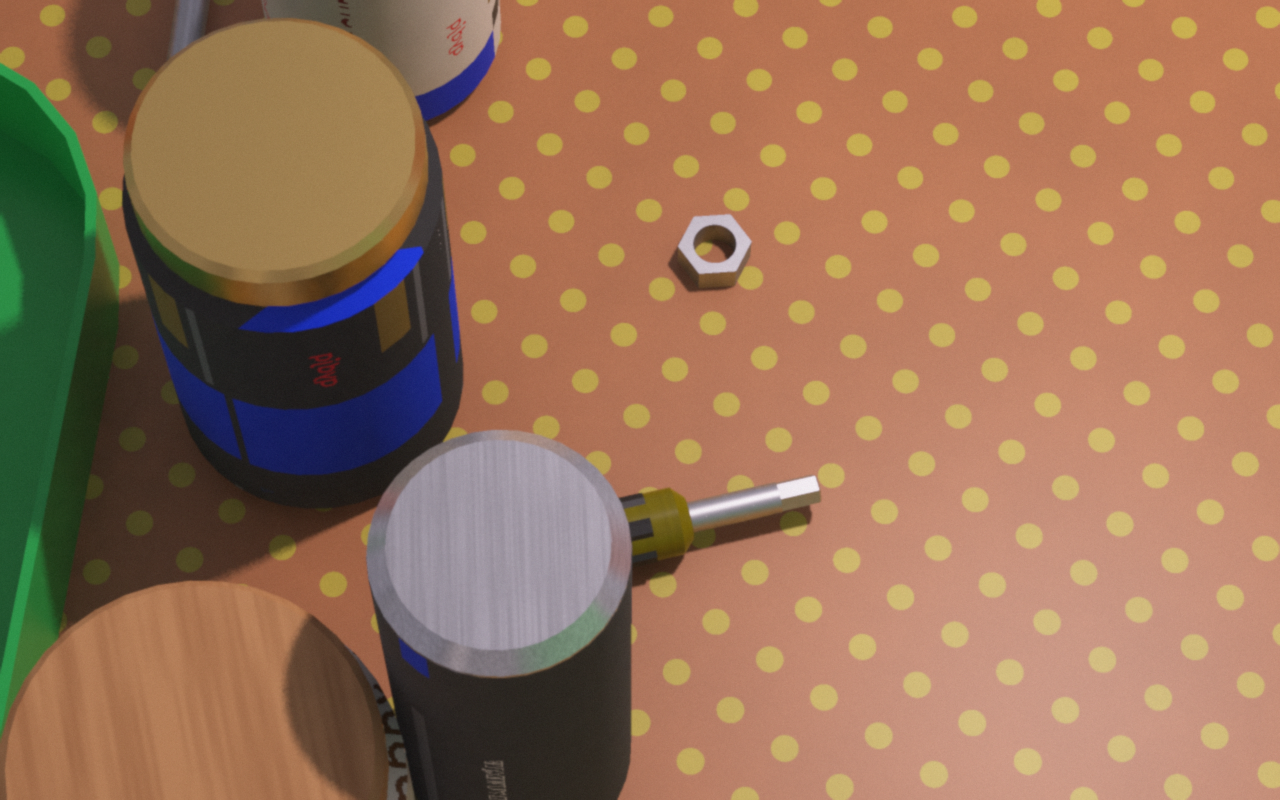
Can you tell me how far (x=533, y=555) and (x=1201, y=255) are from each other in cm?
25.1

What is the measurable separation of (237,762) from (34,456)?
0.511ft

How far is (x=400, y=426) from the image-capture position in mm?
758

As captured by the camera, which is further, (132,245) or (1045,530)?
(1045,530)

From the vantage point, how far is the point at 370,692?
0.672m

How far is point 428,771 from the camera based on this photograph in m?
0.713

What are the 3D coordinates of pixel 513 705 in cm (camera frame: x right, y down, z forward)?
(-2.5, 6.2, 65.1)

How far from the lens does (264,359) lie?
70.6cm

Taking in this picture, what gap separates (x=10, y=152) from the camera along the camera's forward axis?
2.712ft

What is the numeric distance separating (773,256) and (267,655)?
0.668 feet

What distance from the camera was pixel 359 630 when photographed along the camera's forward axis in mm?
777

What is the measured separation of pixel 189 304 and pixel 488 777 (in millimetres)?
120

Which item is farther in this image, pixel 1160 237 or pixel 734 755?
pixel 1160 237

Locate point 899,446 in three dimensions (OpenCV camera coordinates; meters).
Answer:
(0.064, 0.011, 0.797)

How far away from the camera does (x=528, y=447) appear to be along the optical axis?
2.134 feet

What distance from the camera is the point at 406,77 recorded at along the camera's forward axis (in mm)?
805

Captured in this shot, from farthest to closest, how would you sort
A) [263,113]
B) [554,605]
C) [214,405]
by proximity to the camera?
[214,405] > [263,113] > [554,605]
